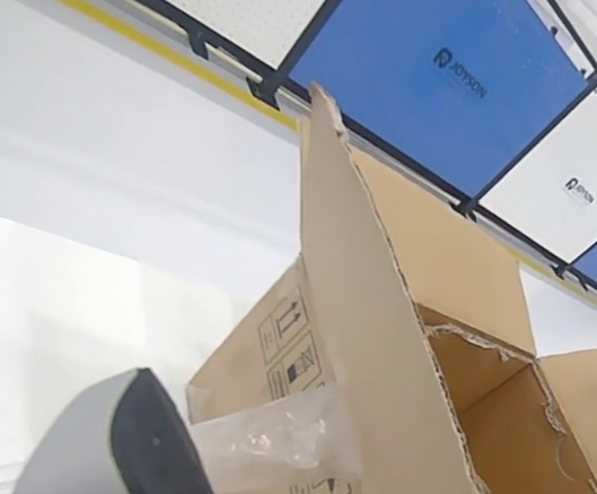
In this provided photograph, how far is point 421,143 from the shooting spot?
9.497 feet

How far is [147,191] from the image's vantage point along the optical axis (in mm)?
1708

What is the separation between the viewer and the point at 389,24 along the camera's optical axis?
2473mm

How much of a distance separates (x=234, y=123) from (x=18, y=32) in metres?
0.692

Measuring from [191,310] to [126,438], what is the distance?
1.410 ft

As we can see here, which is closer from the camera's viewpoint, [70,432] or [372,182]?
[70,432]

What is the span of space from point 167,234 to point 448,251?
1230 mm

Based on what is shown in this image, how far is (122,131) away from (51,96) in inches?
7.44

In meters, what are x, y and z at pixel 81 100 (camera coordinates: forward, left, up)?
(1.839, 0.605, 0.402)

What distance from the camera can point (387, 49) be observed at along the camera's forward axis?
2549 mm

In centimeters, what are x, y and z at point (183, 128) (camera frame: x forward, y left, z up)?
(205.8, 36.8, 37.9)

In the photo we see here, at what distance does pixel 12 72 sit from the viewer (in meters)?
1.748

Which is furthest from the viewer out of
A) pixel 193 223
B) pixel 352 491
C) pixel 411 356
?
pixel 193 223

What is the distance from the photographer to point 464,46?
2586 millimetres

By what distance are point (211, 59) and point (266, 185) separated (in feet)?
2.273

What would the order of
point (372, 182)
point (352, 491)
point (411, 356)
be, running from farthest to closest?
point (372, 182) > point (352, 491) > point (411, 356)

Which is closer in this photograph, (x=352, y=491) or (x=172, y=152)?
(x=352, y=491)

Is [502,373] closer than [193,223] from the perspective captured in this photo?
Yes

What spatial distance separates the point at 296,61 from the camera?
8.294ft

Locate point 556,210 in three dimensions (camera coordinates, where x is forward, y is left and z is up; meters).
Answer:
(3.398, -1.657, 0.275)

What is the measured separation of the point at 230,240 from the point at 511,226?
228.8 centimetres

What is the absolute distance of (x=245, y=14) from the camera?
93.48 inches

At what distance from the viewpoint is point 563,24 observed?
2.579 meters
